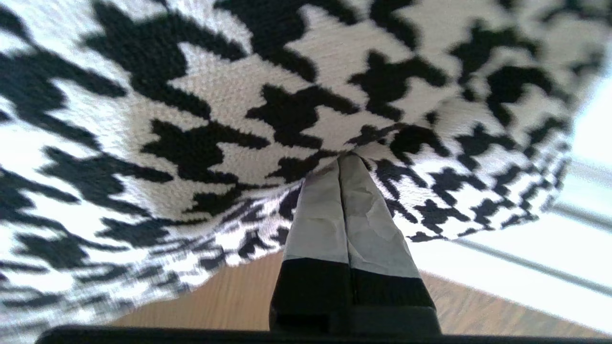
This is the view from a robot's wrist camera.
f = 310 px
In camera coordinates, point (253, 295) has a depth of 31.1 cm.
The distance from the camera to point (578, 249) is 19.6 cm.
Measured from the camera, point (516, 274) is 20.6 cm away.
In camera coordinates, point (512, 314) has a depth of 28.6 cm.
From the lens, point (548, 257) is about 19.9 cm away.
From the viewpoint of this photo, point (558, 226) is 19.3 cm away.
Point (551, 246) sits 19.7 cm from the camera.
